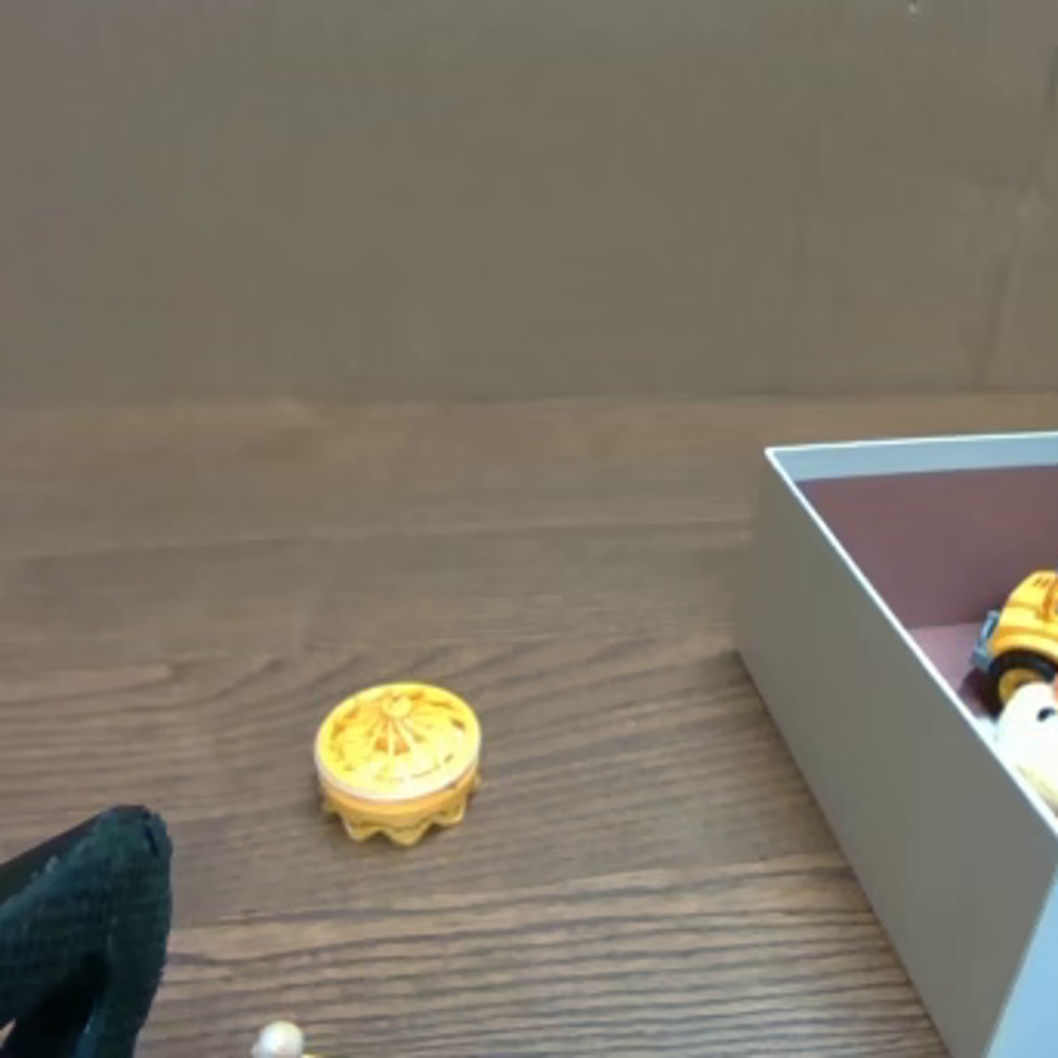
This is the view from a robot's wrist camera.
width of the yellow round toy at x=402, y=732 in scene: 4.9cm
